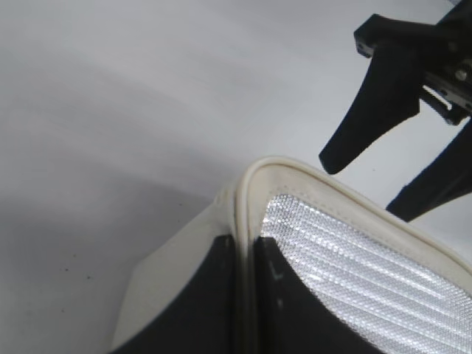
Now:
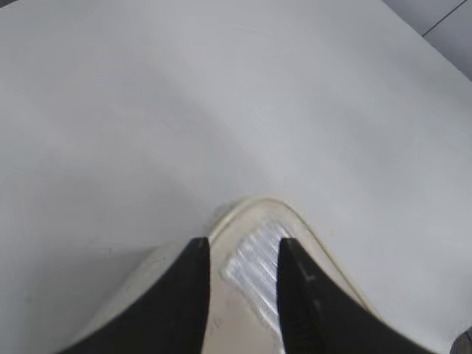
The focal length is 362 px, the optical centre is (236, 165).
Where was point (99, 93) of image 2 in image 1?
[15, 100]
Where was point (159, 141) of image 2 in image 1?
[112, 137]
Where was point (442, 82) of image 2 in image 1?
out of view
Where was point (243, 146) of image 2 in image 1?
[212, 114]
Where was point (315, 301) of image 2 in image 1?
on the gripper
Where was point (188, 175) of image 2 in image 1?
[161, 166]
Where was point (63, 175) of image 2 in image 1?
[3, 215]
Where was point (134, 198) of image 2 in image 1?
[105, 213]
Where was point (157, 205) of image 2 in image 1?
[136, 213]
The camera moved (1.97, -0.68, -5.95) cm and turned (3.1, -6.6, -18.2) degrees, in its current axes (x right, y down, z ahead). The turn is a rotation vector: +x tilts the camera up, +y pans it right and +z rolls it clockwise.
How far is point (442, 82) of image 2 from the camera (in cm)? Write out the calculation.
In image 1: out of view, so can't triangulate
Estimated depth ≈ 59.1 cm
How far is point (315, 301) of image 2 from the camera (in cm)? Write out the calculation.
In image 1: it moves with the camera, so can't triangulate
Estimated depth ≈ 8.0 cm
